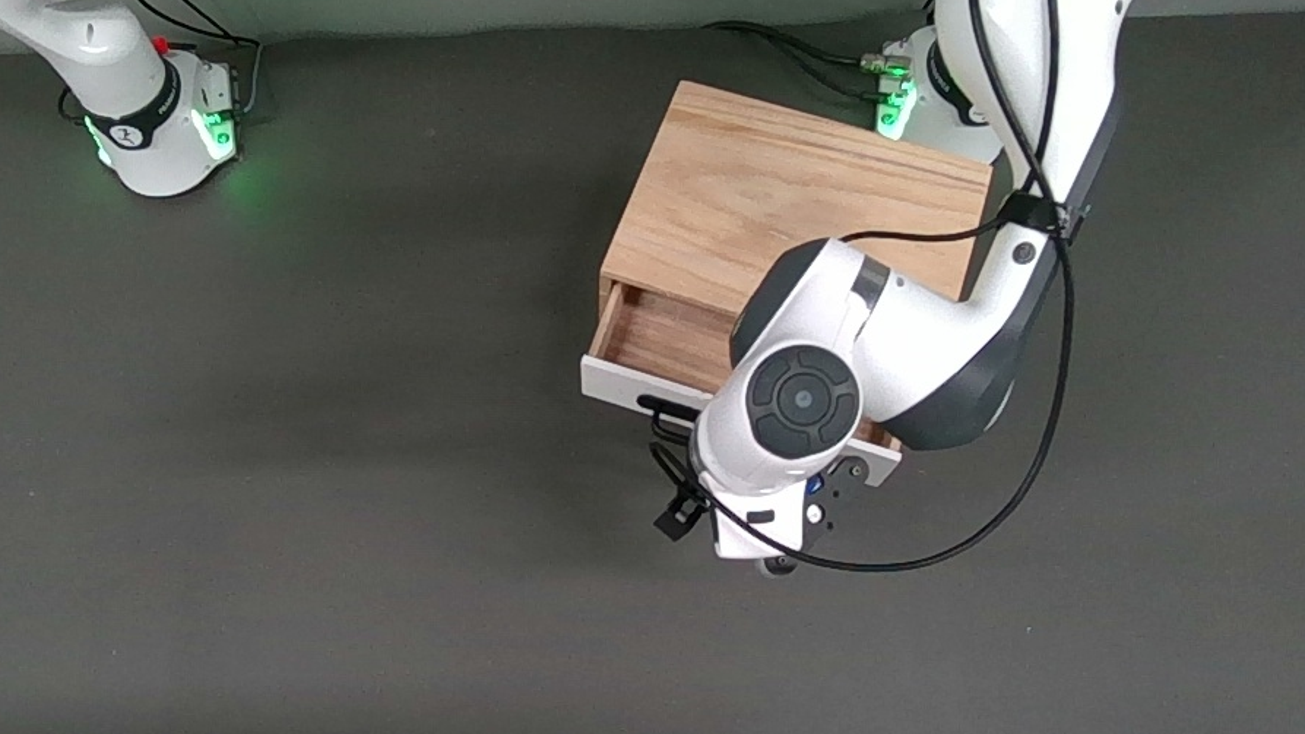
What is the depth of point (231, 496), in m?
1.115
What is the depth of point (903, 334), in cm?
60.5
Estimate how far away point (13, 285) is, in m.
1.230
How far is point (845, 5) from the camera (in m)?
1.319
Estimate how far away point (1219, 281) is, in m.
1.157
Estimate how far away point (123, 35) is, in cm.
107.0
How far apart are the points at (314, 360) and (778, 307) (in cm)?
70.3
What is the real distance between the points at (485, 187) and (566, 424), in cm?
34.6
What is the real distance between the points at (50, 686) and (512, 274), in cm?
71.4
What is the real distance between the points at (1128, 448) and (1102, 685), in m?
0.275
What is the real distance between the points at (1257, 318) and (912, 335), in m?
0.822
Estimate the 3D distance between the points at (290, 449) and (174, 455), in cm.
13.8
